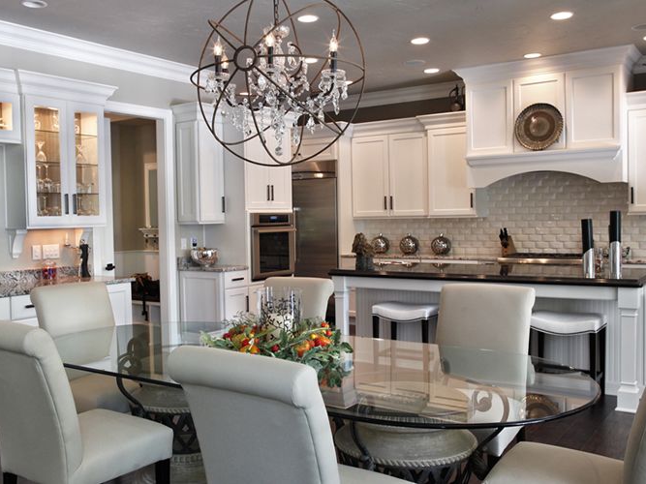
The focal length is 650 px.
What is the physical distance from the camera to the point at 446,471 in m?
2.55

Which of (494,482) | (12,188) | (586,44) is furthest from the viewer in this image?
(586,44)

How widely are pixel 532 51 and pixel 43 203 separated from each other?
4.31m

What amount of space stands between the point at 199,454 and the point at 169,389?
13.5 inches

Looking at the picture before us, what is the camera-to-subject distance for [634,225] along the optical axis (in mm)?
6420

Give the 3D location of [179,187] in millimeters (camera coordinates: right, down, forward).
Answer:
(-1351, -515, 6032)

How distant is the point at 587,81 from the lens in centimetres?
597

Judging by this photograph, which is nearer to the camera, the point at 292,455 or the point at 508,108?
the point at 292,455

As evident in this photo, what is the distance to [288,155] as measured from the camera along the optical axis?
6604 mm

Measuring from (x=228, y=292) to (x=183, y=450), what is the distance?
9.15ft

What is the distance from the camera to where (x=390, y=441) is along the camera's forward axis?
8.23 ft

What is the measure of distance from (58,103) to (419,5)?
2702mm

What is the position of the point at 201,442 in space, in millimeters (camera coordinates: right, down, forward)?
(-358, 594, 1897)

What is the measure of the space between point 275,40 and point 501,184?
4548 mm

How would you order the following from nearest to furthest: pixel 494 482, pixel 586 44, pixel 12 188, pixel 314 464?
pixel 314 464, pixel 494 482, pixel 12 188, pixel 586 44

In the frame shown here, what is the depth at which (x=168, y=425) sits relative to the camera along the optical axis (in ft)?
9.94

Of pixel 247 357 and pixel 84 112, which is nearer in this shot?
pixel 247 357

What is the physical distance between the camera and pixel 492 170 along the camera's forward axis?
21.3ft

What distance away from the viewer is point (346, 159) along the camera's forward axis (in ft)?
25.3

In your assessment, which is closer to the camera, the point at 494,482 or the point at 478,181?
the point at 494,482

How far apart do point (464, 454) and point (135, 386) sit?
1.60 m

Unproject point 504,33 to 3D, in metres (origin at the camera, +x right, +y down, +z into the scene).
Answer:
(1.44, -1.66, 5.21)

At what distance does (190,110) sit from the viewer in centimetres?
587
